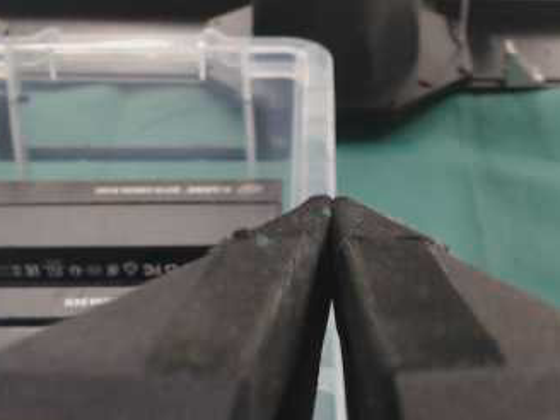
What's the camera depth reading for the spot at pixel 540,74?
78.1cm

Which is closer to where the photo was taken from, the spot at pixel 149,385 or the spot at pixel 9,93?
The spot at pixel 149,385

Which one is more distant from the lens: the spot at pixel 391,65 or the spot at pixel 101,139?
The spot at pixel 391,65

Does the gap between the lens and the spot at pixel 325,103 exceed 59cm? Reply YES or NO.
NO

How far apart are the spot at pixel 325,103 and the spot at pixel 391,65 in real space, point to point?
28.1cm

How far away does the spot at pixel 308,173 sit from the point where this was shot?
43.7cm

